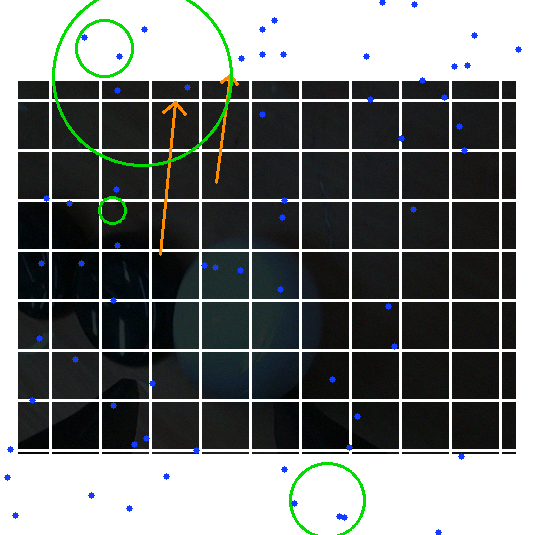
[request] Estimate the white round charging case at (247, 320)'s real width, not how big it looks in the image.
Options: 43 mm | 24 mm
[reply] 43 mm
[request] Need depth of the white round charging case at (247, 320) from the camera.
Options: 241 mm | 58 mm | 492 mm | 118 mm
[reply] 118 mm
